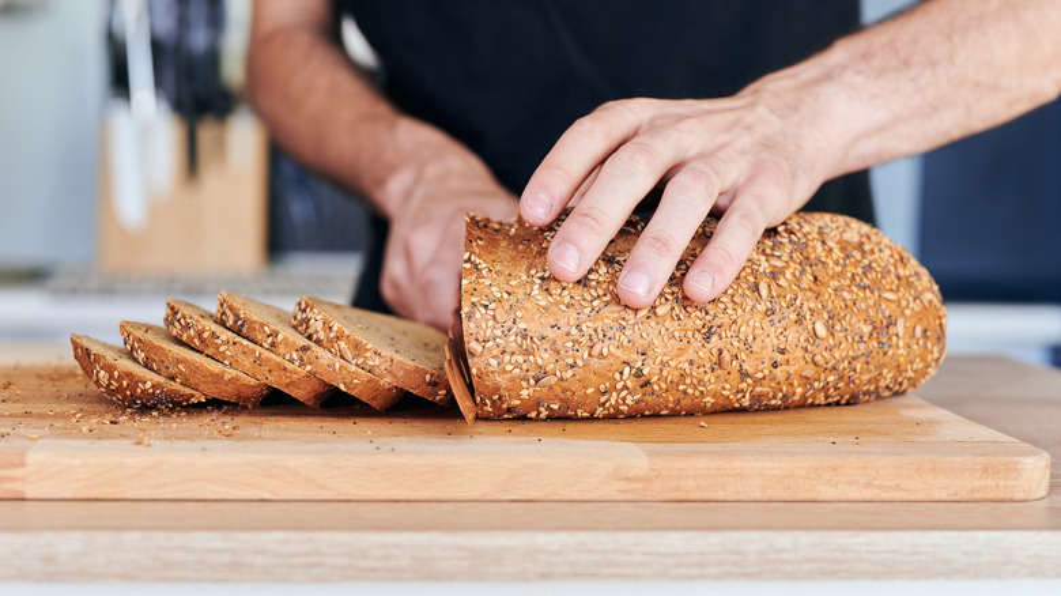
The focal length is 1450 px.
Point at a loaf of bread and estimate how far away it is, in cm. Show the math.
Pixel: (690, 349)
Endpoints: (457, 332), (943, 316)
Apparent size = √((943 - 457)² + (332 - 316)²) = 486 px
Physical size ≈ 23.8 cm
Depth = focal length × physical size / apparent size = 1450 × 23.8 / 486 = 71.0 cm
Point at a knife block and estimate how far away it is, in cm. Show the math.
Pixel: (193, 206)
Endpoints: (99, 270), (267, 153)
Apparent size = √((267 - 99)² + (270 - 153)²) = 205 px
Physical size ≈ 21.6 cm
Depth = focal length × physical size / apparent size = 1450 × 21.6 / 205 = 152.8 cm
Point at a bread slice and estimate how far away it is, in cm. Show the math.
Pixel: (301, 349)
Endpoints: (218, 300), (395, 403)
Apparent size = √((395 - 218)² + (403 - 300)²) = 205 px
Physical size ≈ 9.9 cm
Depth = focal length × physical size / apparent size = 1450 × 9.9 / 205 = 70.0 cm
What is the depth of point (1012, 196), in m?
1.52
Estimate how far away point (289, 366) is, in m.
0.69
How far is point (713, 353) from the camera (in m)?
0.70
